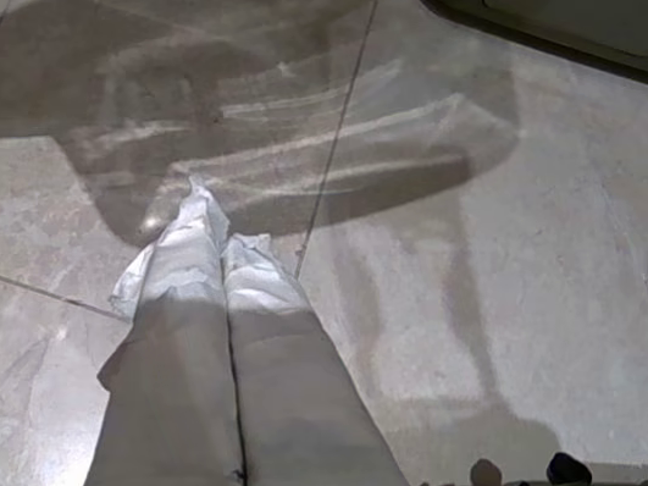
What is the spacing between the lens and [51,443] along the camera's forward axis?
623mm

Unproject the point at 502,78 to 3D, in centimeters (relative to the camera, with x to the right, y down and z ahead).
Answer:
(16.5, -16.0, 84.6)

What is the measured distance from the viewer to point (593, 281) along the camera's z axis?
2.615ft

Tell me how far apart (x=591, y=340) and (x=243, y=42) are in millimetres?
423

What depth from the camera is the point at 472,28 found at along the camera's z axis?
33.74 inches

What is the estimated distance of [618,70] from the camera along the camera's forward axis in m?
0.87

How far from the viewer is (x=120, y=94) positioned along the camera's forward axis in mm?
739

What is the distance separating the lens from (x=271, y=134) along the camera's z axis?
766 mm

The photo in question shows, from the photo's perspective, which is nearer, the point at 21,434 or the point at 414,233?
the point at 21,434

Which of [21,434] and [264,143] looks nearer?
[21,434]

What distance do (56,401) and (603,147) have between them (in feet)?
1.88

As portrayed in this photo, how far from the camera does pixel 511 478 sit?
71.7 centimetres

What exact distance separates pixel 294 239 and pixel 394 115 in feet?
0.54

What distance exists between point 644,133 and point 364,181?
287 mm

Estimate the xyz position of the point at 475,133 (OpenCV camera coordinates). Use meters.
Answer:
(0.136, -0.104, 0.818)

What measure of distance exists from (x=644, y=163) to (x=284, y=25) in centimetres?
37.0

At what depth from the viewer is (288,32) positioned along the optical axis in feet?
2.64

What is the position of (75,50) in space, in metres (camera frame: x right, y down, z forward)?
(-0.239, -0.187, 0.741)

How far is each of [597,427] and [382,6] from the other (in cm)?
44.5

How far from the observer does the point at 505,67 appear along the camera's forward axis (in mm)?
852

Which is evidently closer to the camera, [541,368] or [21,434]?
[21,434]
